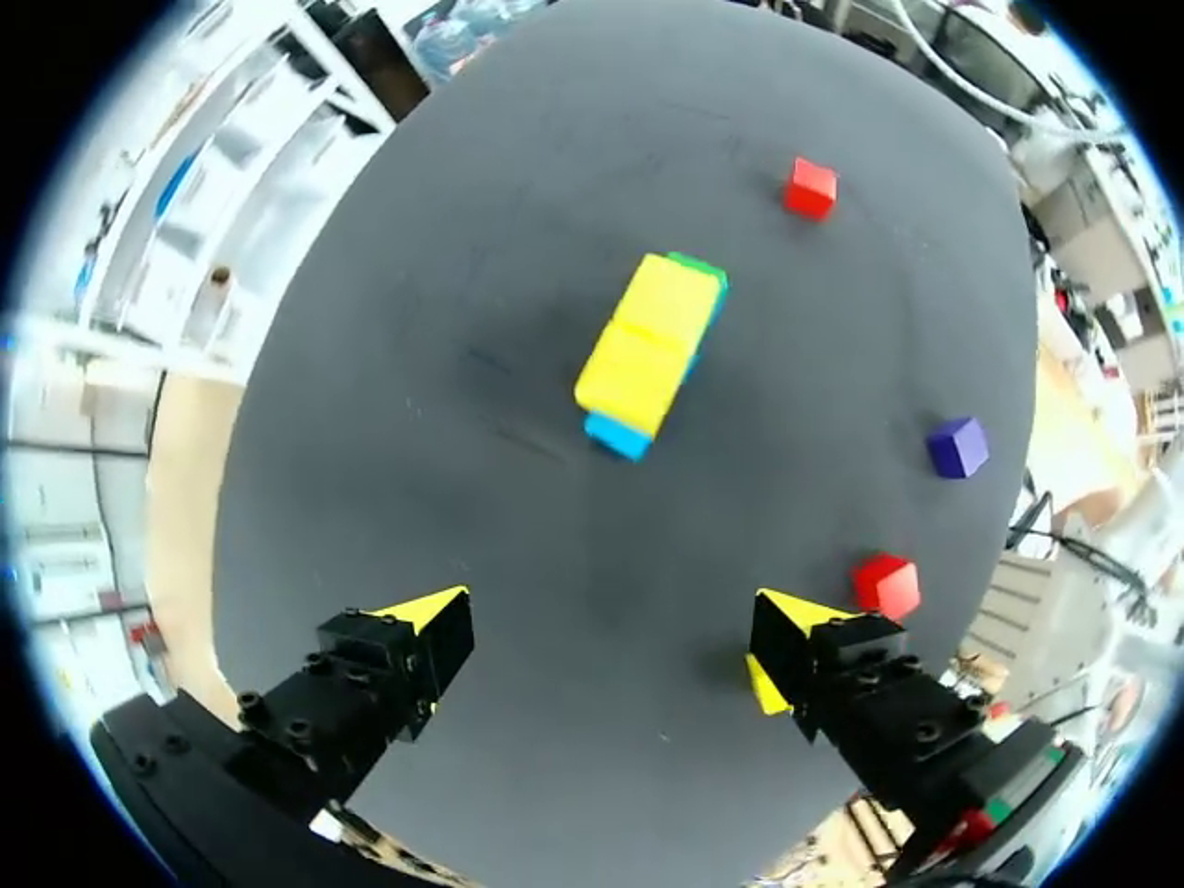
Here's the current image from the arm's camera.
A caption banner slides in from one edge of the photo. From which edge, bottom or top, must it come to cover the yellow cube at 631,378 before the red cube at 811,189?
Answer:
Bottom
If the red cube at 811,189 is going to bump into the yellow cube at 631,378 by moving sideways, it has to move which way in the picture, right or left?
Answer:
Left
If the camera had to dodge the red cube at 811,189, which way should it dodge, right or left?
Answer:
Left
